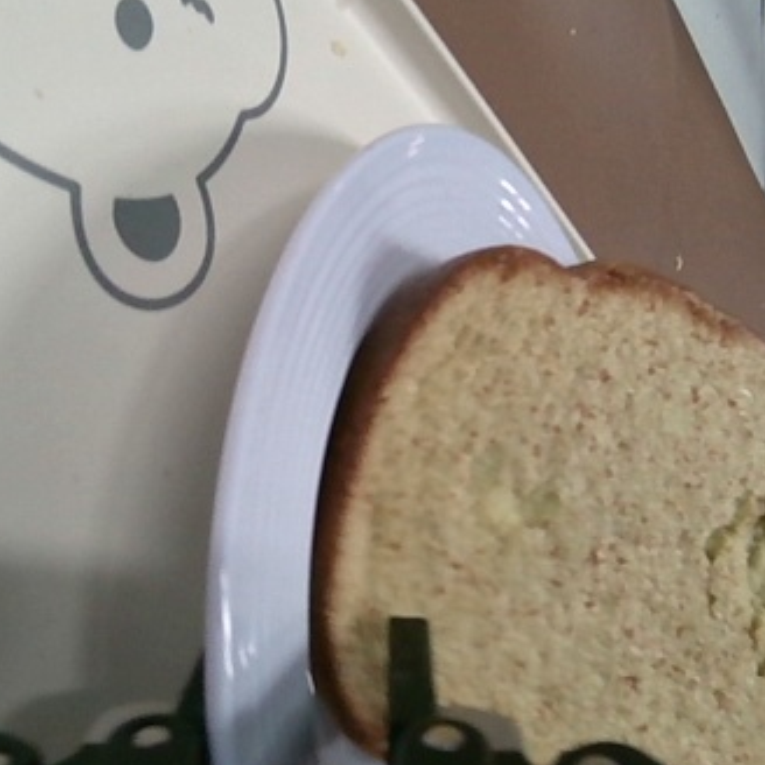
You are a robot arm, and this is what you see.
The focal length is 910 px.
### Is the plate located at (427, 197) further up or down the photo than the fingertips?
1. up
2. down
1

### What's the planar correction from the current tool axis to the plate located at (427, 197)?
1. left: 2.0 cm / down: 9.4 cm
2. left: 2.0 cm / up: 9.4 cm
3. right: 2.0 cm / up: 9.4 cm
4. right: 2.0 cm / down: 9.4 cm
3

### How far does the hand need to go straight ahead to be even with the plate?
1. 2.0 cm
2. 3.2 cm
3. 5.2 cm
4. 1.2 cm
2

